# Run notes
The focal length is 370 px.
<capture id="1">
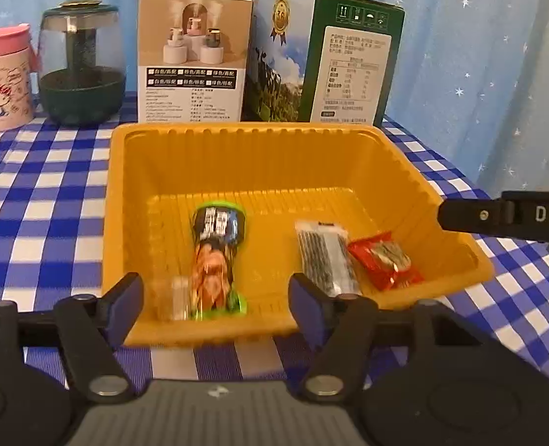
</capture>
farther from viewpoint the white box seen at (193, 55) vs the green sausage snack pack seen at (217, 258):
white box
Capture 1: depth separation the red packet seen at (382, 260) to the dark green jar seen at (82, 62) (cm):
10.2
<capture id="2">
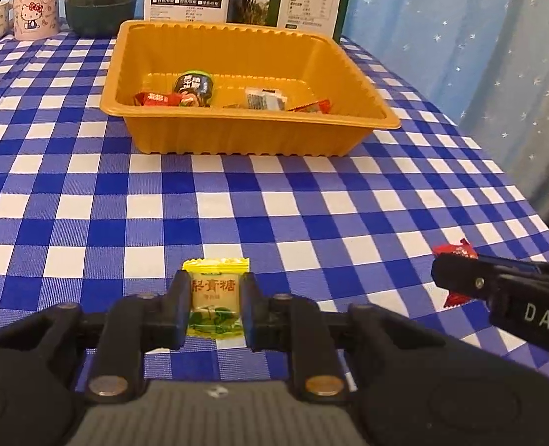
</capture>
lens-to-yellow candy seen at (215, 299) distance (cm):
13.9
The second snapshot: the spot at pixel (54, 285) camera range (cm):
20.8
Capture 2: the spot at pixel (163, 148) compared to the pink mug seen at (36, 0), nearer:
spot at pixel (163, 148)
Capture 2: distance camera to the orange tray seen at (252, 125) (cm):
30.8
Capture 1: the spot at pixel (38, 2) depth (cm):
53.8
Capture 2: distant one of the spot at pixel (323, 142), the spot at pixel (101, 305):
spot at pixel (323, 142)
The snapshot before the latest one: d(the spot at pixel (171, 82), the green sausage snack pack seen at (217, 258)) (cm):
25.8
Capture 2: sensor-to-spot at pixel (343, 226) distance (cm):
30.9
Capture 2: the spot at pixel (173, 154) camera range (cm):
32.7
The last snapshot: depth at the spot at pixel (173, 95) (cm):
33.9
